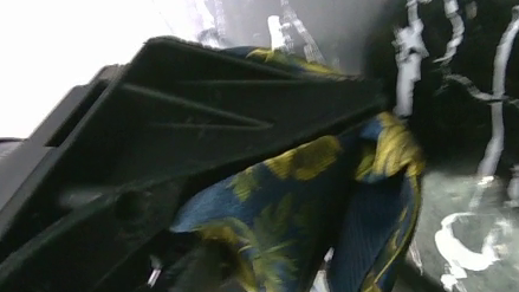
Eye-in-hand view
<question>Please check if the fingers are aligned to the fabric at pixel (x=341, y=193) within 4 cm.</question>
<answer>Yes</answer>
